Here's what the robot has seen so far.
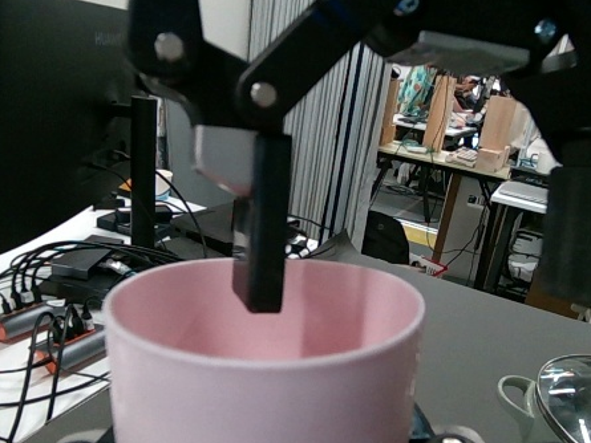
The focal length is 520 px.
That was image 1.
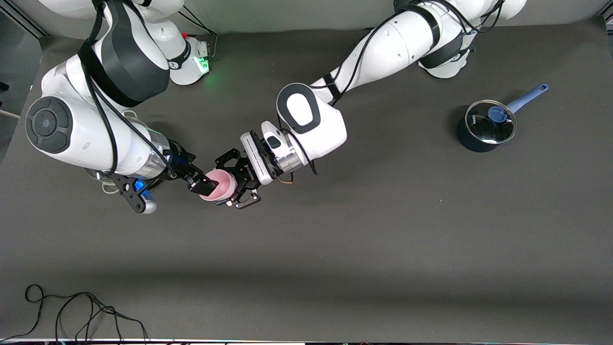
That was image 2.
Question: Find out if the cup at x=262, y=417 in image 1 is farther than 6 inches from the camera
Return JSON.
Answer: {"value": false}

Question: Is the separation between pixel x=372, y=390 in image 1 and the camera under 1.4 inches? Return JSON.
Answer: {"value": false}

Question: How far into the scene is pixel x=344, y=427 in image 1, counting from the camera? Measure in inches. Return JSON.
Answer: {"value_in": 3.4}

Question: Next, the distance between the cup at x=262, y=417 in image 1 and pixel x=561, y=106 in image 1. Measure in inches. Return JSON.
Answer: {"value_in": 5.3}

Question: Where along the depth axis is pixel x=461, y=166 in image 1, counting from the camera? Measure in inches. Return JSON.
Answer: {"value_in": 97.2}

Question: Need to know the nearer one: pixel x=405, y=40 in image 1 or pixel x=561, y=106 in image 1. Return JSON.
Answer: {"value": "pixel x=405, y=40 in image 1"}

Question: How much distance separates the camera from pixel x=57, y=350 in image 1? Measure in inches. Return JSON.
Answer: {"value_in": 26.2}

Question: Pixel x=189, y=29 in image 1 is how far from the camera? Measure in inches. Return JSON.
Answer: {"value_in": 4.5}

